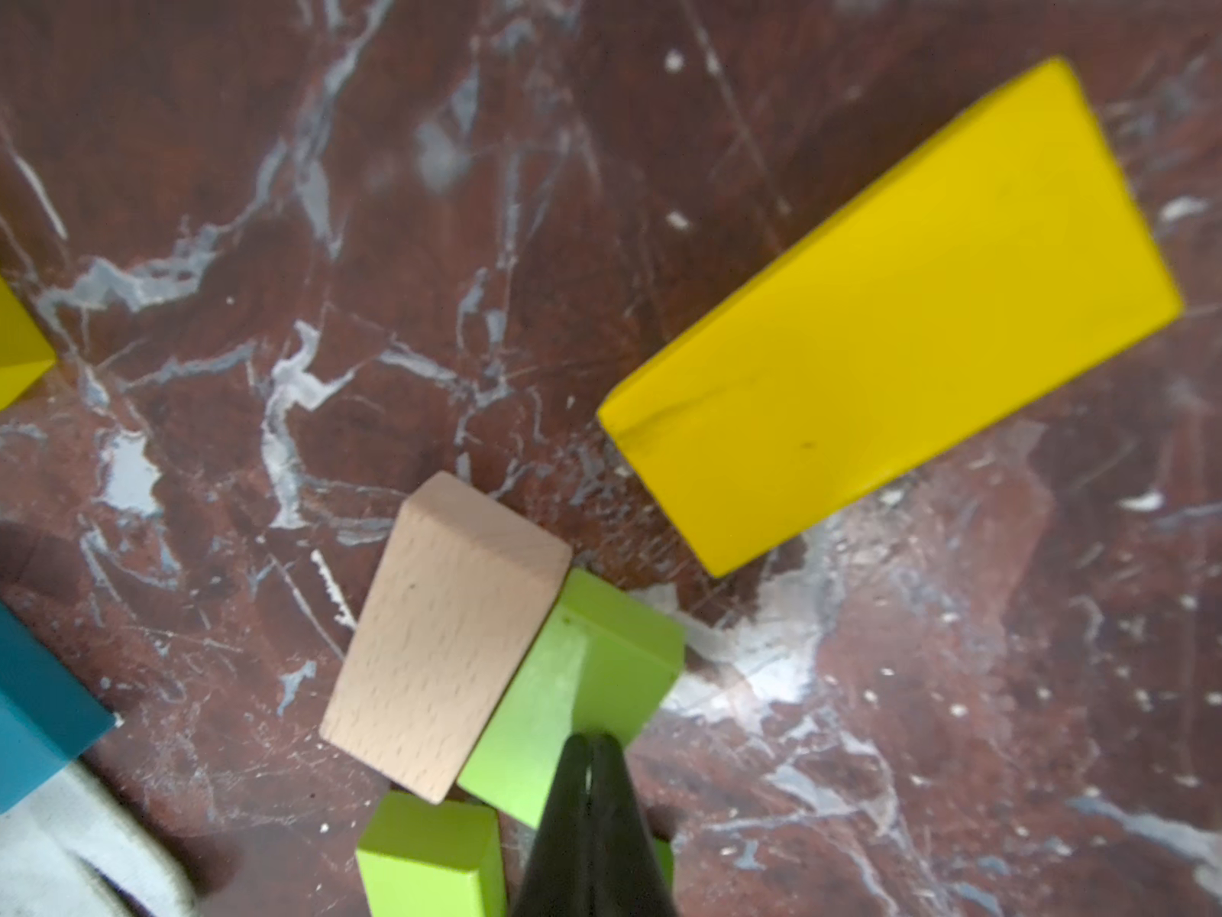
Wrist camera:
Question: 7.4 centimeters of clearance, enough for the yellow block at [983, 275]?
Answer: yes

Question: the plain wood block at [469, 578] how wide
Measure in centimetres.
Answer: about 2.9 centimeters

Question: Please give distance of the yellow block at [983, 275] from the plain wood block at [469, 578]. Measure in centimetres.
Answer: about 8.0 centimeters

Question: Let me check the distance from the green block at [601, 666] to the blue block at [1, 743]. Measure in centimetres.
Answer: about 15.9 centimeters

